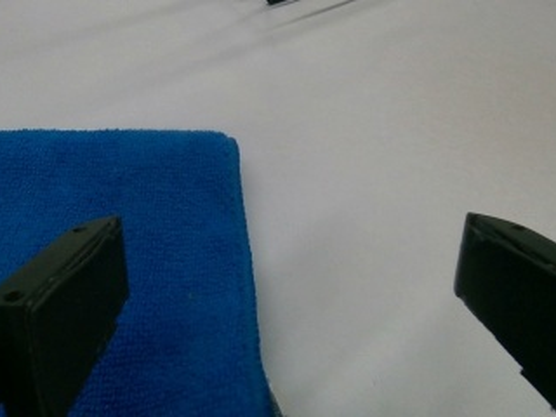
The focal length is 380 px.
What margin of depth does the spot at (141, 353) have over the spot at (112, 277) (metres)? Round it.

0.03m.

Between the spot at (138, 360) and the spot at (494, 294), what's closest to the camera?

The spot at (494, 294).

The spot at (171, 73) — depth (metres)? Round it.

0.21m.

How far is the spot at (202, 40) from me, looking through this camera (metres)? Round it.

0.23m.

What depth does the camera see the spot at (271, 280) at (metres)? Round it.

0.15m.

